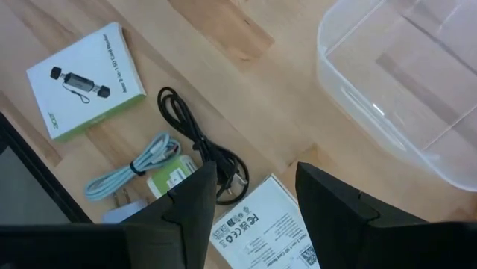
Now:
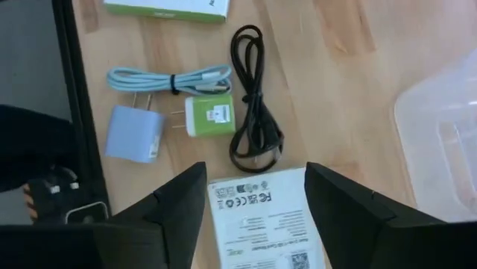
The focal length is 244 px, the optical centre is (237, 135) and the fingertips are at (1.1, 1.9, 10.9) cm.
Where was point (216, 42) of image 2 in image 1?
[149, 115]
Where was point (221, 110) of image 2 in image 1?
[176, 174]
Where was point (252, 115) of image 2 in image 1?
[206, 157]
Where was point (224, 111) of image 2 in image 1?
[179, 174]
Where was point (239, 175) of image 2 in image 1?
[224, 212]
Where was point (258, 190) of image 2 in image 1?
[244, 217]
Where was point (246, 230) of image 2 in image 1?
[254, 253]
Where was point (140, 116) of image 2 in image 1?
[125, 212]
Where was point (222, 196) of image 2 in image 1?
[220, 237]
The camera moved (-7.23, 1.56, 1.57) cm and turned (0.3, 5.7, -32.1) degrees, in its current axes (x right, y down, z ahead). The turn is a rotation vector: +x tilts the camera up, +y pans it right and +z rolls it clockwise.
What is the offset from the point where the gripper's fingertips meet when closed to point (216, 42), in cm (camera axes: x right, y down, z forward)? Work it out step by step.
Same point in image 1: (149, 115)
Lens distortion: small
With the camera's turn undone = (149, 115) rotated by (-0.3, -5.7, 32.1) degrees = (147, 63)
Disparity in x = 147 - 216 = -69 px
Pixels from centre = 147 - 237 = -90 px
Depth = (focal length * move right - pixels from centre * move ahead) / disparity = (244 * (-7.23) - (-90) * 1.57) / (-69) = (-1764.12 - (-141.3)) / (-69) = -1622.82 / (-69) = 23.5 cm
Right of the camera = (x - centre x) * depth / focal length = (216 - 237) * 23.5 / 244 = -2.0 cm
Down from the camera = (y - centre y) * depth / focal length = (42 - 135) * 23.5 / 244 = -9.0 cm
From the fingertips = (right, down, depth) - fingertips = (-2.0, -9.0, 23.5) - (1.1, 1.9, 10.9) = (-3.1, -10.9, 12.6) cm
Would the fingertips close on that exact spot? no
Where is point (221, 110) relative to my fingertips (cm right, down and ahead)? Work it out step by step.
Same point in image 1: (176, 174)
Lens distortion: small
With the camera's turn undone = (176, 174) rotated by (-0.3, -5.7, 32.1) degrees = (138, 130)
Disparity in x = 138 - 221 = -83 px
Pixels from centre = 138 - 237 = -99 px
Depth = (focal length * move right - pixels from centre * move ahead) / disparity = (244 * (-7.23) - (-99) * 1.57) / (-83) = (-1764.12 - (-155.43)) / (-83) = -1608.69 / (-83) = 19.4 cm
Right of the camera = (x - centre x) * depth / focal length = (221 - 237) * 19.4 / 244 = -1.3 cm
Down from the camera = (y - centre y) * depth / focal length = (110 - 135) * 19.4 / 244 = -2.0 cm
From the fingertips = (right, down, depth) - fingertips = (-1.3, -2.0, 19.4) - (1.1, 1.9, 10.9) = (-2.4, -3.9, 8.5) cm
Would the fingertips close on that exact spot? no
